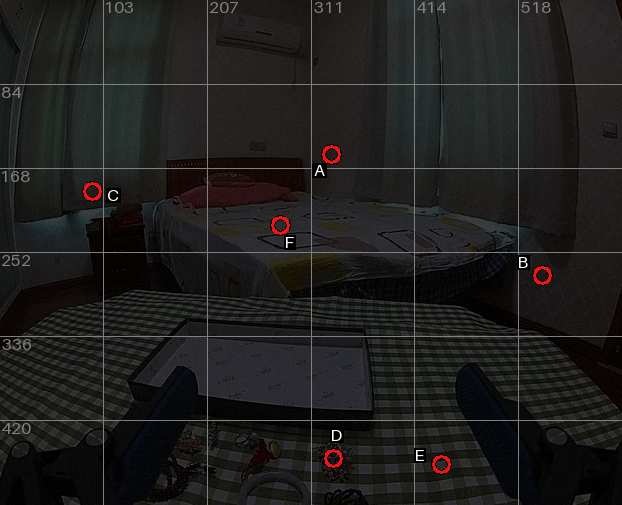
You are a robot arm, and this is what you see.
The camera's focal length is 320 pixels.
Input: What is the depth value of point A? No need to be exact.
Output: From the lens, point A is about 2.8 m away.
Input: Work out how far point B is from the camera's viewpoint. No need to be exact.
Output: From the viewpoint of this photo, point B is 1.4 m away.
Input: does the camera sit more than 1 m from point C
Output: yes
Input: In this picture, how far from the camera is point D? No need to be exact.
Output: Relative to the camera, point D sits at a depth of 0.3 m.
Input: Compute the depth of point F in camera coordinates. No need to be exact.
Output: The distance from the camera to point F is 1.4 m.
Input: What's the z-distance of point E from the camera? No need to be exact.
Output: Looking through the camera, point E is about 0.3 m away.
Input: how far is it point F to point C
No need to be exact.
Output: distance from point F to point C is roughly 1.8 m
